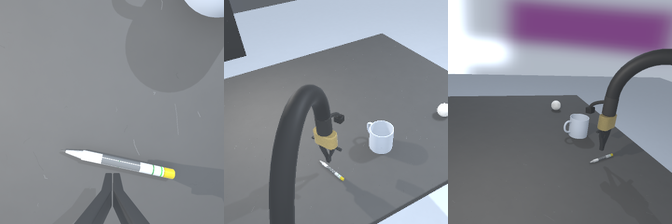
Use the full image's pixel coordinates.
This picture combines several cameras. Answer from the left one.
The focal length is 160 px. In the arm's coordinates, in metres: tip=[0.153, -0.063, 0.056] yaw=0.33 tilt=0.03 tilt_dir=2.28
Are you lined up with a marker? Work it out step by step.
Marker: at (122, 163)
Spot straight below the gripper: (112, 162)
Gap right in the picture ≈ 0.011 m
Gap up in the picture ≈ -0.001 m
Picture right, in the arm's axes = (cos(yaw), sin(yaw)) = (cos(0.33), sin(0.33)) = (0.946, 0.324)
Picture up, in the arm's axes = (-sin(yaw), cos(yaw)) = (-0.324, 0.946)
Move = gap right · picture right + gap up · picture up = 0.011 · (0.946, 0.324) + (-0.001) · (-0.324, 0.946) = (0.011, 0.003) m
Target = tip + move = (0.153, -0.063) + (0.011, 0.003) = (0.164, -0.060) m
Distance to move = √(0.011² + 0.003²) = 0.011 m
Lined up (within 0.02 m)? 0.011 < 0.02, so yes
